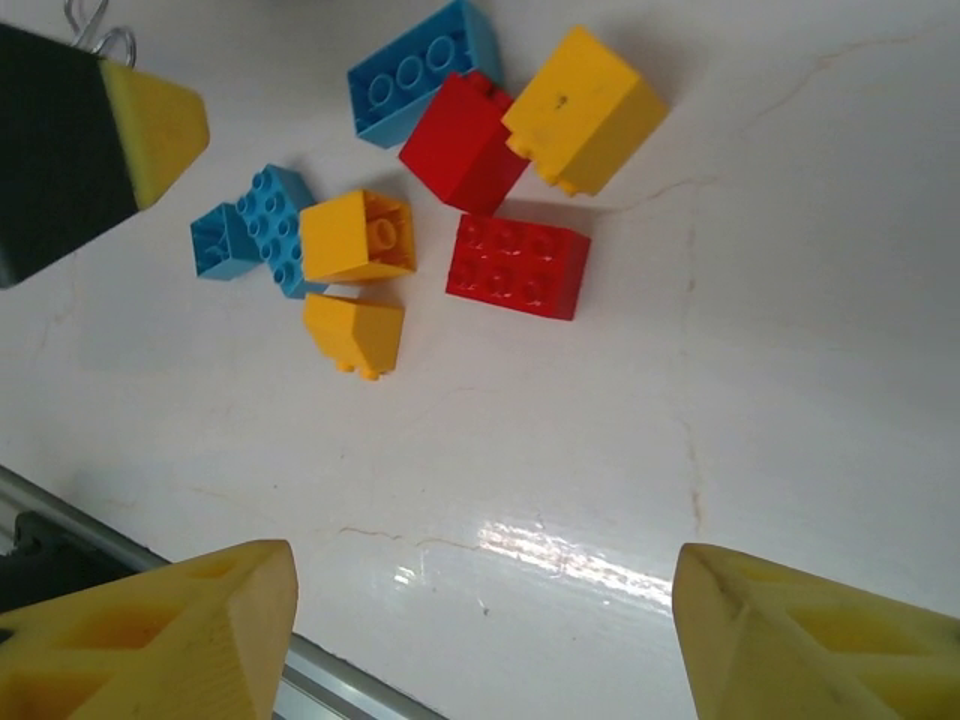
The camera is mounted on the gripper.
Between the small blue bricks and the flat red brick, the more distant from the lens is the small blue bricks.
